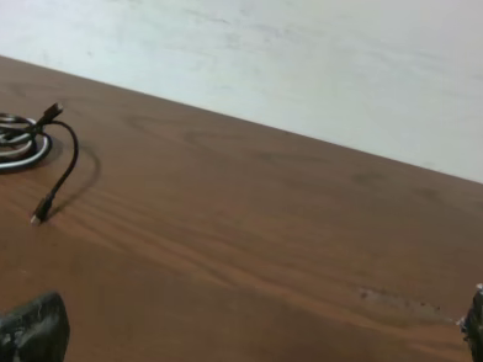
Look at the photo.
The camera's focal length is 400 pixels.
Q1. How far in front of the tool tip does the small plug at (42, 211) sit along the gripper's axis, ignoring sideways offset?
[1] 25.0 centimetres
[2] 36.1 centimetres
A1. 1

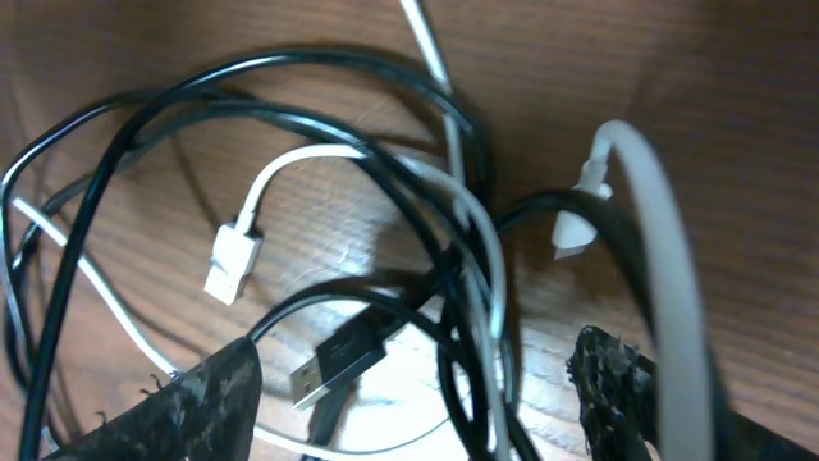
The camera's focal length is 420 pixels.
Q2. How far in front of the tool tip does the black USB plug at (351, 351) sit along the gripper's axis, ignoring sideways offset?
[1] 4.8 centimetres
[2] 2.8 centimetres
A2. 2

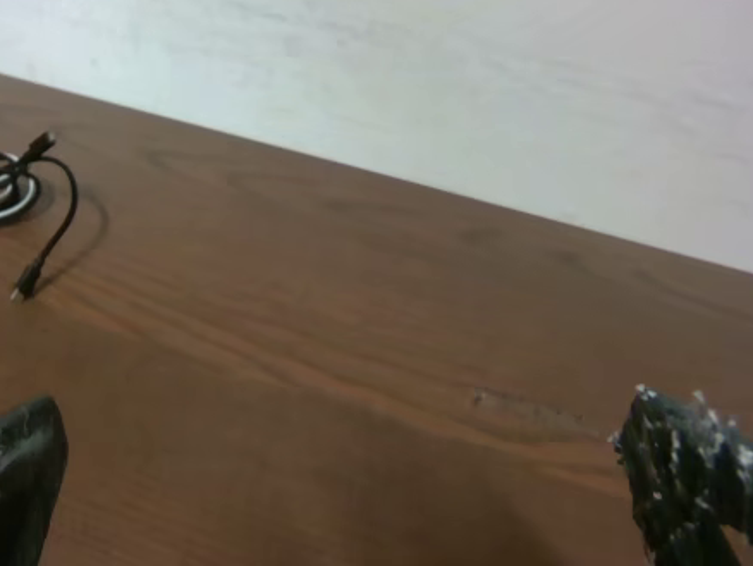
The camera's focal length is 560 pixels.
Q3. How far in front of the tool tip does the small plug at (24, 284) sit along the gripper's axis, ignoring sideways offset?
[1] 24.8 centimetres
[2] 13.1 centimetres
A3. 1

